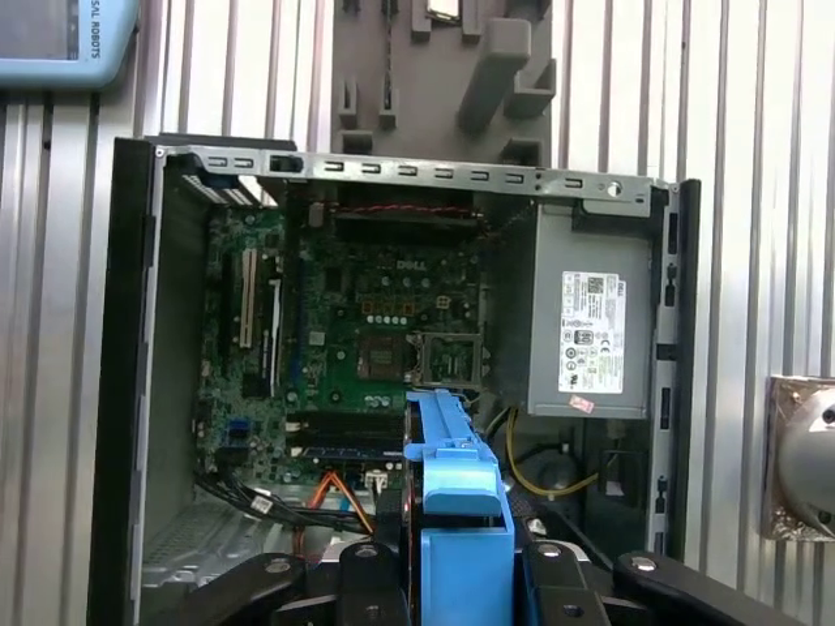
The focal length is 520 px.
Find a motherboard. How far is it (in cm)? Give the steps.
Location: (329, 320)
Opposite edges: (204, 336), (483, 356)
Span in the image = √((483 − 204)² + (356 − 336)²) = 280 px
Physical span ≈ 24.5 cm
Distance from the camera = focal length × physical span / span in the image = 520 × 24.5 / 280 = 45.5 cm
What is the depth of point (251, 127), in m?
0.48
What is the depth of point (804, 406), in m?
0.49
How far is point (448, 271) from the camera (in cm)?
46.8
